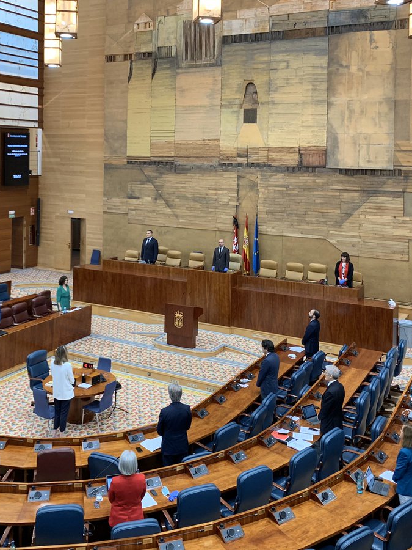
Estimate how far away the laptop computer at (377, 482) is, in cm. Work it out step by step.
Edge pixels: (364, 473), (388, 494)
Actual size ≈ 28.8 cm
Size in pixels = √((388 - 364)² + (494 - 473)²) = 32 px
Focal length ≈ 640 px
Depth = focal length × actual size / size in pixels = 640 × 28.8 / 32 = 576.0 cm
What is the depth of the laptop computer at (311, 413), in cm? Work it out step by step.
Edge pixels: (308, 403), (314, 425)
Actual size ≈ 27.8 cm
Size in pixels = √((314 - 308)² + (425 - 403)²) = 23 px
Depth = focal length × actual size / size in pixels = 640 × 27.8 / 23 = 773.6 cm
